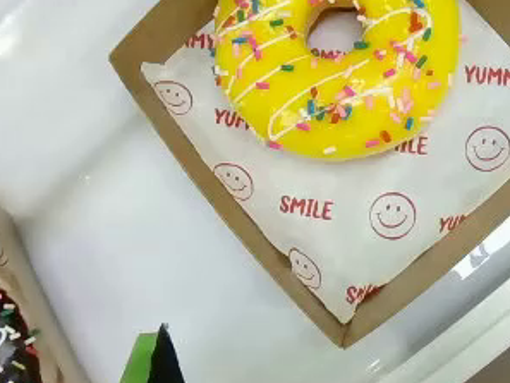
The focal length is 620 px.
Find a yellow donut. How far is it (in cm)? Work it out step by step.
Position in the image: (349, 107)
Opposite edges: (215, 36), (457, 36)
Size in pixels = 457 - 215 = 242 px
Actual size: about 8.8 cm
Distance = focal length * actual size / size in pixels = 620 * 8.8 / 242 = 22.5 cm
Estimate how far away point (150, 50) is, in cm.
24.2
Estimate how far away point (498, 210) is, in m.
0.214
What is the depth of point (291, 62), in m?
0.216
